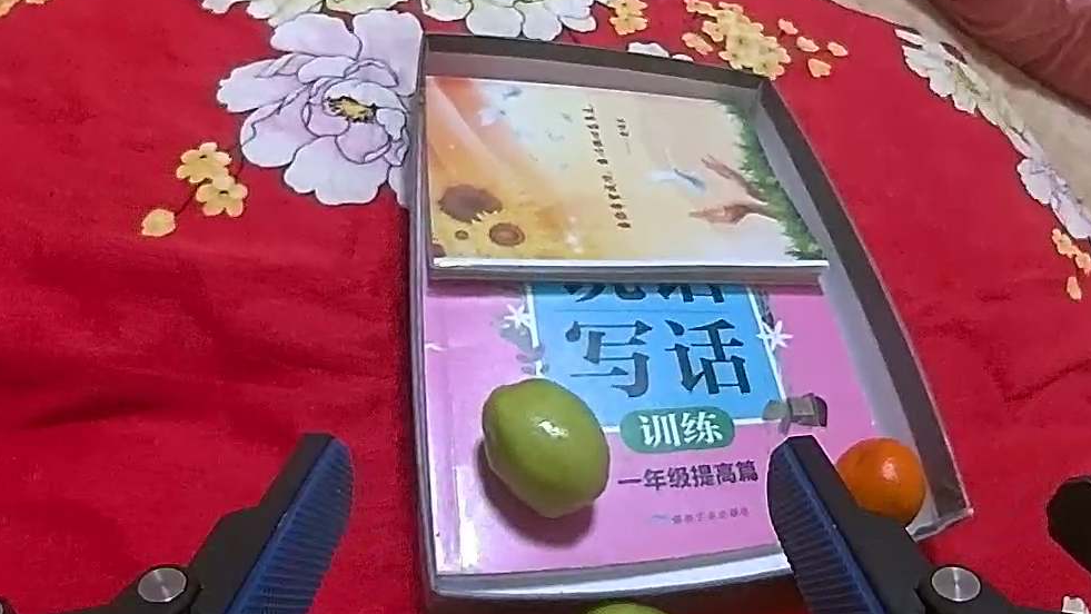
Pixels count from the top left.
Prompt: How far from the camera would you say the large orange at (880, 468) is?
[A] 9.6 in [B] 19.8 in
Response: [A]

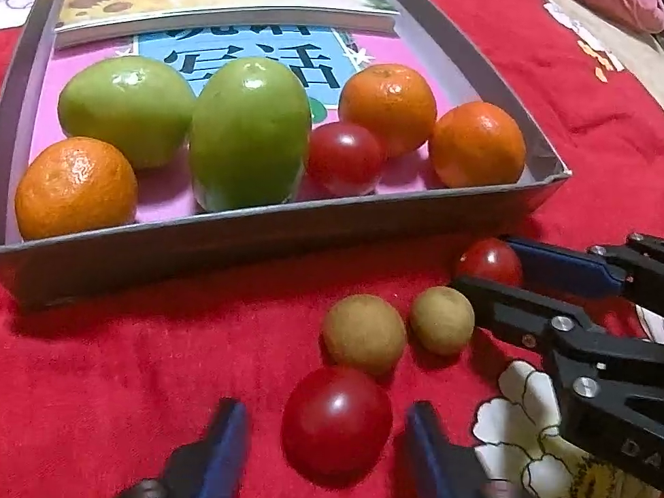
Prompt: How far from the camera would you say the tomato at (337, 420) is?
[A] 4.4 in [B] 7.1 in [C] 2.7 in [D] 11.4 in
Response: [A]

